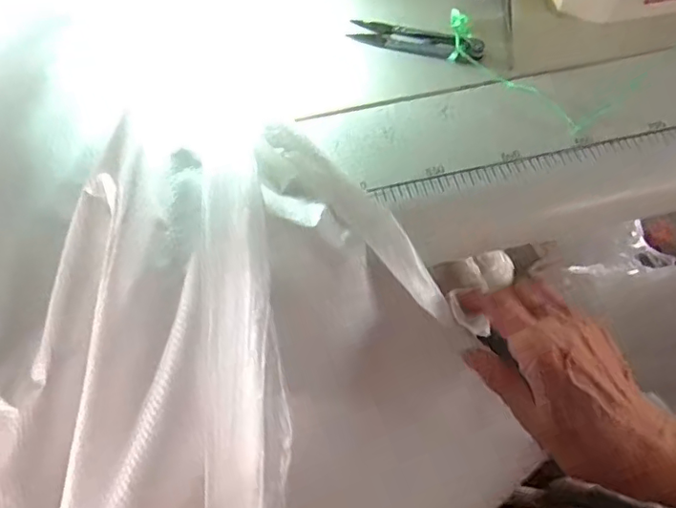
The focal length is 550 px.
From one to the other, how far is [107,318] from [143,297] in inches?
0.78

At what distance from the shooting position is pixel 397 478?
1.118 feet

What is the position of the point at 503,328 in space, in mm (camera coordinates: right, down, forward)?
(96, 44, 320)

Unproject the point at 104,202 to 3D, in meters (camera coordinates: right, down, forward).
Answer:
(-0.123, -0.027, 0.289)

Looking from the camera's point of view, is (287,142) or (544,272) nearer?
(287,142)

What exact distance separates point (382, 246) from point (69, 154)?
0.19 m

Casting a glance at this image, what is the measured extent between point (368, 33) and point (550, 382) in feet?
0.87

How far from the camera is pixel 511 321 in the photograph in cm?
31.7

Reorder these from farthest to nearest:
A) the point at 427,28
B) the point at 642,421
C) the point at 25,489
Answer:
1. the point at 427,28
2. the point at 642,421
3. the point at 25,489

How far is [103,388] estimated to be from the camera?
26.1 centimetres

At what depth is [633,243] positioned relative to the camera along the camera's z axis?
0.86 meters

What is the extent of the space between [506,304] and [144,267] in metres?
0.20

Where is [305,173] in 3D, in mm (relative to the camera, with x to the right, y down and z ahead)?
(-20, -49, 331)

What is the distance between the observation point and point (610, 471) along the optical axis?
11.48 inches

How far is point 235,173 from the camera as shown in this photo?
0.30 metres

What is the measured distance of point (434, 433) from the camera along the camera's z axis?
1.121 ft

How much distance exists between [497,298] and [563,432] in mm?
81

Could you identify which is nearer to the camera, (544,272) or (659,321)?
(659,321)

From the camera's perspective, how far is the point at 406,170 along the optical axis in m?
0.34

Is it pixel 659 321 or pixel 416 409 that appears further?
pixel 659 321

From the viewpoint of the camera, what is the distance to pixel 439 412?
1.126 ft

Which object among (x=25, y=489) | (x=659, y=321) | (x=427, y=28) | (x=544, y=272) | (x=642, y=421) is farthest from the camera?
(x=544, y=272)

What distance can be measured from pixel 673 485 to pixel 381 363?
0.17 metres
